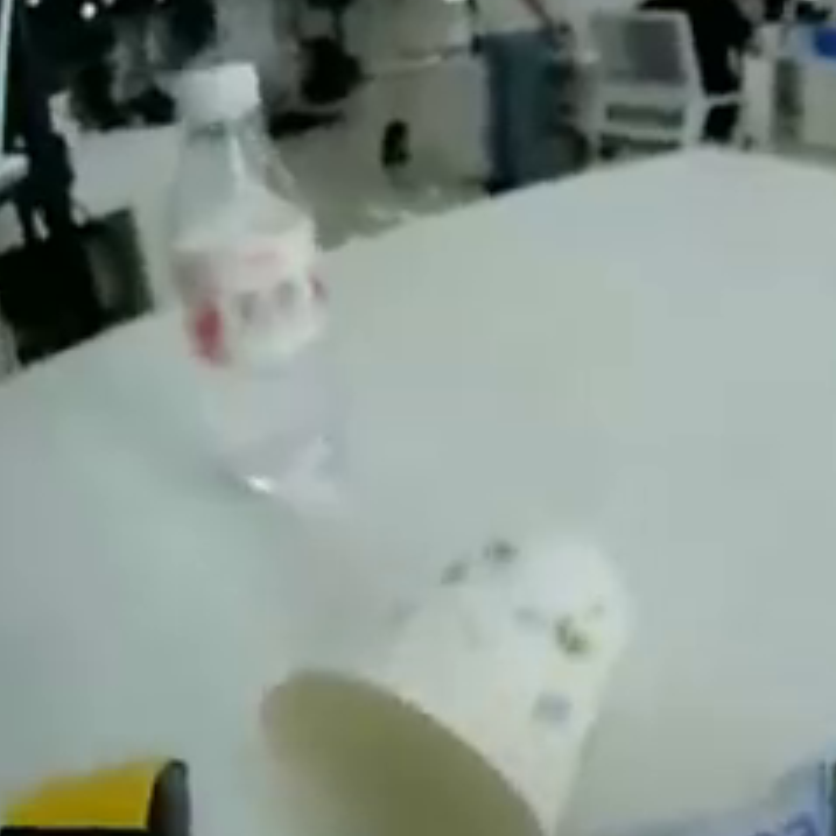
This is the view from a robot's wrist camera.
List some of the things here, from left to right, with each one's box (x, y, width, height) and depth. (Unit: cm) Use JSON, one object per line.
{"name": "clear plastic bottle", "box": [168, 63, 168, 430], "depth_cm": 25.9}
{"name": "white office chair", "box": [588, 10, 154, 140], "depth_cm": 246.4}

